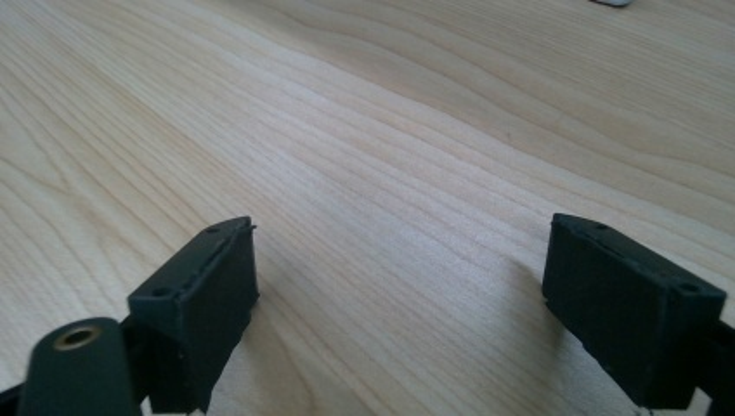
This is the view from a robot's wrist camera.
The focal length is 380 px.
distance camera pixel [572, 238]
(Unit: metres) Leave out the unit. 0.076
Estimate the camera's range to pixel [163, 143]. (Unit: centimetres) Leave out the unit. 12.6
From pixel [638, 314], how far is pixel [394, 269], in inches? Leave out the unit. 2.2
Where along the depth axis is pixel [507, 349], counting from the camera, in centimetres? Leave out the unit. 9.5
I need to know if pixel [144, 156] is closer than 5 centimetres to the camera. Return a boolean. false
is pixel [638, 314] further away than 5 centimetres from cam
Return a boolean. true
